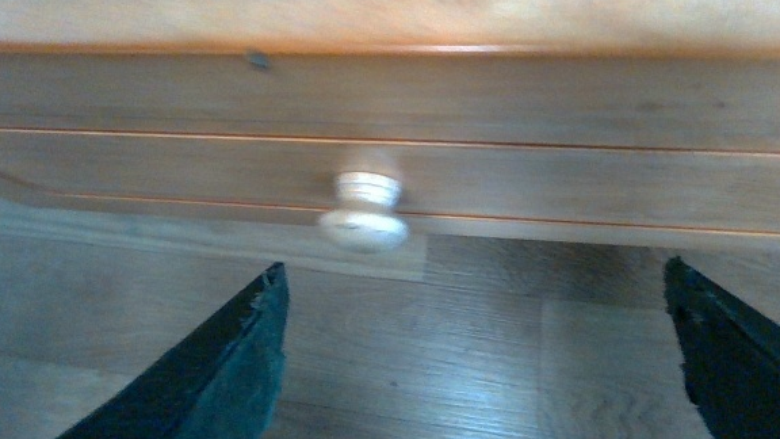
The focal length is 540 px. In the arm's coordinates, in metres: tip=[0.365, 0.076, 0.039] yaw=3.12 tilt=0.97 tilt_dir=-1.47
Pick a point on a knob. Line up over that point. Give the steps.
Knob: pixel (366, 210)
Spot straight below the gripper: (513, 377)
Gap right in the image ≈ -0.031 m
Gap up in the image ≈ 0.026 m
Image right, in the arm's axes = (cos(yaw), sin(yaw)) = (cos(3.12), sin(3.12)) = (-1.000, 0.022)
Image up, in the arm's axes = (-sin(yaw), cos(yaw)) = (-0.022, -1.000)
Move = gap right × image right + gap up × image up = -0.031 × (-1.000, 0.022) + 0.026 × (-0.022, -1.000) = (0.030, -0.027) m
Goal = tip + move = (0.365, 0.076) + (0.030, -0.027) = (0.395, 0.049) m
Length of the move = √(0.030² + (-0.027)²) = 0.040 m
Lined up to begin with (within 0.02 m)? 0.040 ≥ 0.02, so no
